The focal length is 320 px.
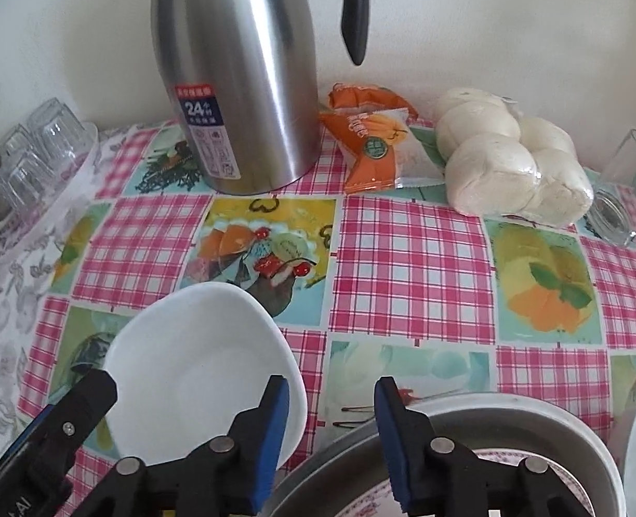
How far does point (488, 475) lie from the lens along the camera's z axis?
0.060 metres

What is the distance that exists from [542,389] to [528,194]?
6.11 inches

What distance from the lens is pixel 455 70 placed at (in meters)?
0.304

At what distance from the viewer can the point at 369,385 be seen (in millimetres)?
190

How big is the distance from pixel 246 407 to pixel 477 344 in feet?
0.537

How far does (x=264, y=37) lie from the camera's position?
17.6 cm

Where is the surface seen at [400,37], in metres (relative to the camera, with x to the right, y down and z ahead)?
(0.087, -0.250, 0.285)

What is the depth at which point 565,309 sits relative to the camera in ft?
0.670

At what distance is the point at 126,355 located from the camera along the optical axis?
0.501 ft

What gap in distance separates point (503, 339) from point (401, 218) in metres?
0.125

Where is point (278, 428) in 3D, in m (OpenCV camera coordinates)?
(-0.013, 0.052, 0.089)

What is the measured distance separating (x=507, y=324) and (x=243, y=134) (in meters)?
0.245

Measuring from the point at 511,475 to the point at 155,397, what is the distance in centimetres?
19.3

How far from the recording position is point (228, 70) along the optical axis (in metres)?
0.185

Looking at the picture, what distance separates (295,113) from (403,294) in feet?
0.544

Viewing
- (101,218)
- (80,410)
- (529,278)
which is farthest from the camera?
(101,218)

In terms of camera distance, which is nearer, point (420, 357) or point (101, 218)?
point (420, 357)

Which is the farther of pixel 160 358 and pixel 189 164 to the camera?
pixel 189 164

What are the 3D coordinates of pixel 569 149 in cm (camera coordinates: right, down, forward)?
(22.6, -11.0, 21.4)

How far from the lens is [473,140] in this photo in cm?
21.6

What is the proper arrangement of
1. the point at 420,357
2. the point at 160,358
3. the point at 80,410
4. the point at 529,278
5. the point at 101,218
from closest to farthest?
1. the point at 80,410
2. the point at 160,358
3. the point at 420,357
4. the point at 529,278
5. the point at 101,218

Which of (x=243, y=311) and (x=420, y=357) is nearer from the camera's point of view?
(x=243, y=311)

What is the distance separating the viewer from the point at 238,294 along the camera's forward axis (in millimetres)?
161
